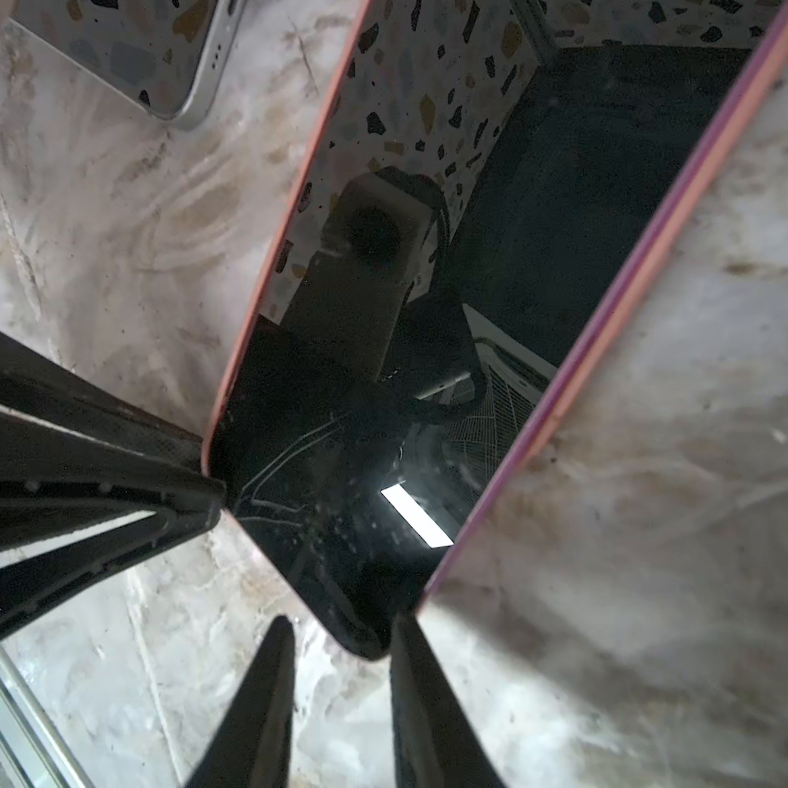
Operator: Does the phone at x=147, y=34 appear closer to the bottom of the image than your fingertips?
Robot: No.
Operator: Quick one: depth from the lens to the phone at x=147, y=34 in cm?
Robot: It's about 13.1 cm away.
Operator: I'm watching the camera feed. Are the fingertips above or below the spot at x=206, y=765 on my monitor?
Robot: The fingertips appear above the spot at x=206, y=765 in the image.
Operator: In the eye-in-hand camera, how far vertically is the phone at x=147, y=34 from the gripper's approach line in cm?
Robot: You need 11.2 cm up.
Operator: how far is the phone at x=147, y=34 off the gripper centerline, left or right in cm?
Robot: About 5.5 cm to the left, I think.
